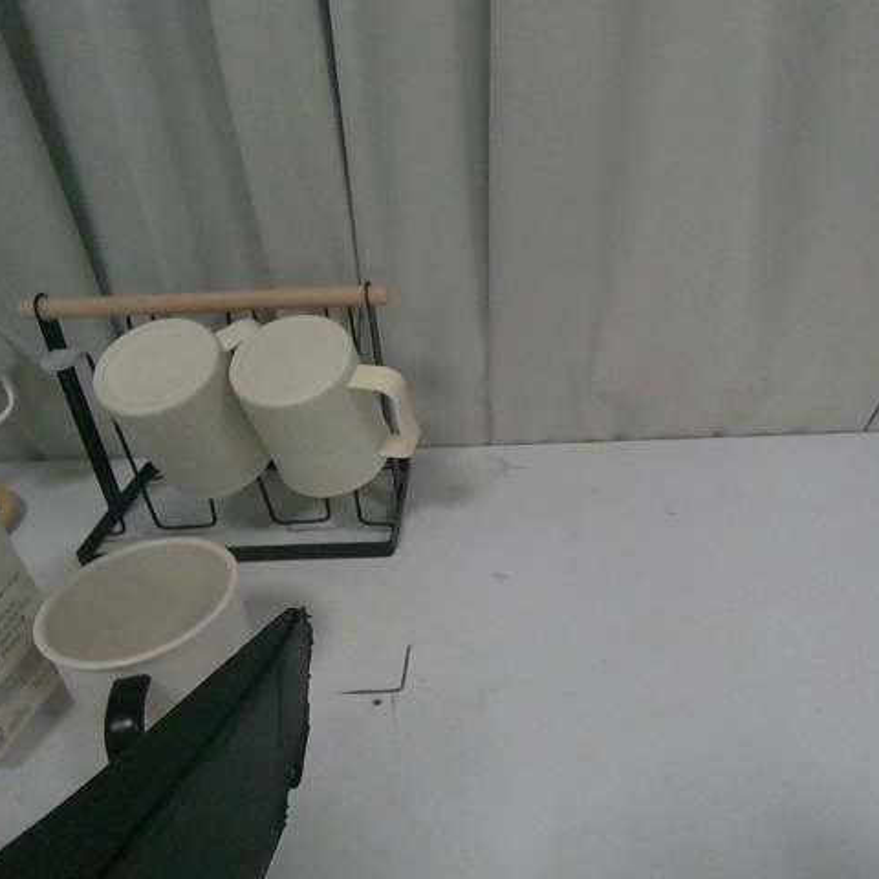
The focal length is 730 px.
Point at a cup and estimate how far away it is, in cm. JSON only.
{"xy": [301, 379], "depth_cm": 42.4}
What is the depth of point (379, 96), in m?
0.463
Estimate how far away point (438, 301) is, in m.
0.555
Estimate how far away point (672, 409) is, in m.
0.626
